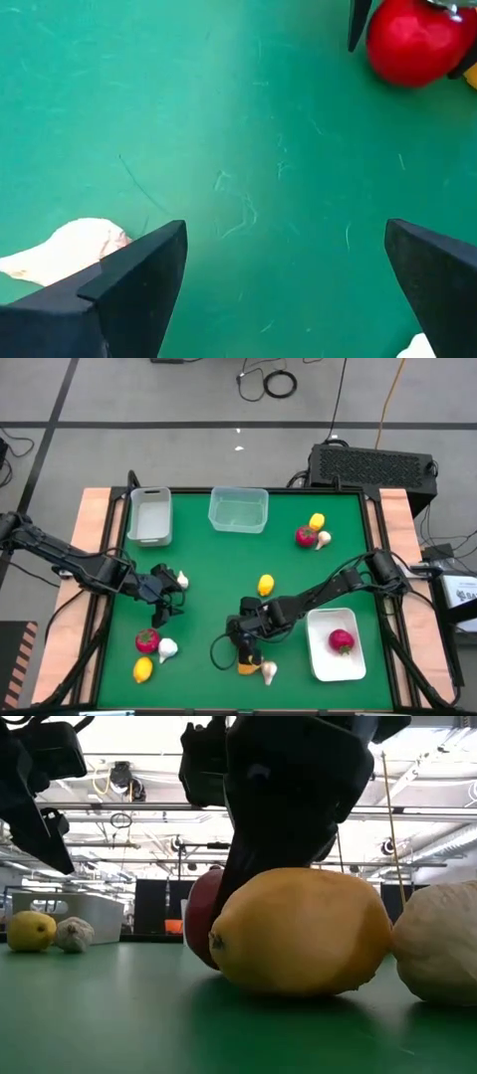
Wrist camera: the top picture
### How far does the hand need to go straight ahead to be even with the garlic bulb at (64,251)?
About 0.031 meters, forward only.

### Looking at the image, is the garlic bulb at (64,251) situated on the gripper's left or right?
I'm going with left.

